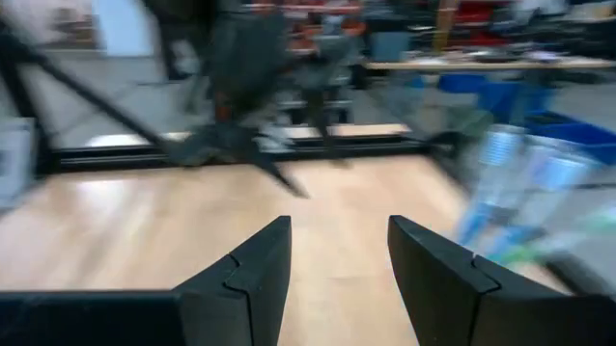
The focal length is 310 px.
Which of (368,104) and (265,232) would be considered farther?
(368,104)

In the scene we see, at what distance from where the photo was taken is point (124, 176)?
574 mm

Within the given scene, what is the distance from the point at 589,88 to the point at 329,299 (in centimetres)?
558.5

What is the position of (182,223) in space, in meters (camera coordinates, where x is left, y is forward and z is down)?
(0.181, 0.452, 0.073)

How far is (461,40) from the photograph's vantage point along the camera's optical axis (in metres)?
2.518

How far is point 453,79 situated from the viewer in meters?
3.435

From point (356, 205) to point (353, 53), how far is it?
10.83 inches

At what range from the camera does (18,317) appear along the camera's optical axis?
36 millimetres

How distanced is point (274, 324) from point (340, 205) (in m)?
0.416

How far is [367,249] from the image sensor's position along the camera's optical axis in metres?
0.405

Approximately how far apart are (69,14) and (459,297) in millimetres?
5931

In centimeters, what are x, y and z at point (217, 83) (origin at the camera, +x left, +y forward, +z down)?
(7.1, 24.7, -7.1)

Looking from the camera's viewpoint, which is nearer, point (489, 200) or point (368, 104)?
point (489, 200)

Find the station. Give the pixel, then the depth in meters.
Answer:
(525, 196), 0.270 meters

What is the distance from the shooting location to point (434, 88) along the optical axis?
356.7 centimetres

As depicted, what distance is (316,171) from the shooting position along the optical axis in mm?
593

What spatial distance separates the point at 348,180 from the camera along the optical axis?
0.563 m

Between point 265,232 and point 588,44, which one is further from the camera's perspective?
point 588,44
